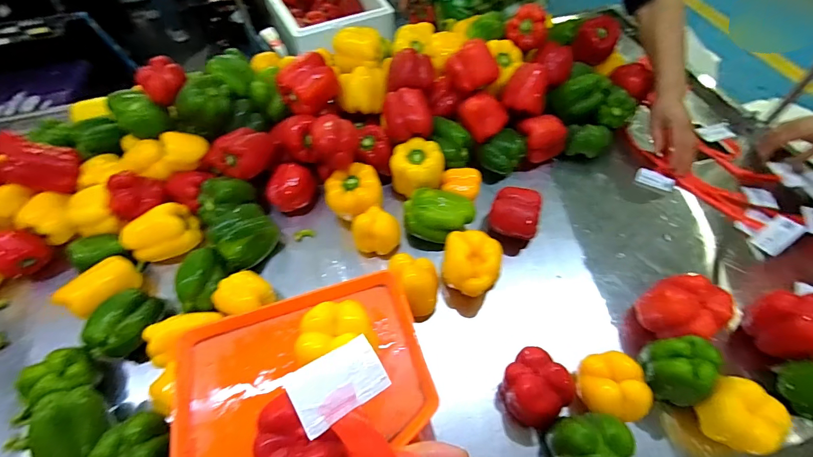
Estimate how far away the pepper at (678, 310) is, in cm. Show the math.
Edge pixels: (633, 304), (735, 306)
True size ~ 14.5 cm
Apparent size = sqrt((735 - 633)**2 + (306 - 304)**2) = 102 px
Focal length ~ 370 px
Distance = focal length * true size / apparent size = 370 * 14.5 / 102 = 52.6 cm
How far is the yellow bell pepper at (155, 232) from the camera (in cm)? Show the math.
Edge pixels: (131, 254), (194, 215)
True size ~ 13.0 cm
Apparent size = sqrt((194 - 131)**2 + (254 - 215)**2) = 74 px
Distance = focal length * true size / apparent size = 370 * 13.0 / 74 = 65.0 cm
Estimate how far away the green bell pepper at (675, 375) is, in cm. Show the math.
Edge pixels: (637, 359), (723, 359)
True size ~ 11.4 cm
Apparent size = 723 - 637 = 86 px
Distance = focal length * true size / apparent size = 370 * 11.4 / 86 = 49.0 cm
